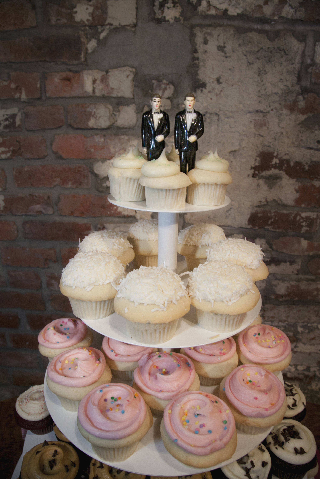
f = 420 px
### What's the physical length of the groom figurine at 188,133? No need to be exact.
11 centimetres

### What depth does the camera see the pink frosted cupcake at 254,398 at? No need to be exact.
56 centimetres

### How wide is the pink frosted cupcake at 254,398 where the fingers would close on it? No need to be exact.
8 centimetres

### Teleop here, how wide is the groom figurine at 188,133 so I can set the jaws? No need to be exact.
4 centimetres

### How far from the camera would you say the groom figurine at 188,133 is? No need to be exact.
58 centimetres

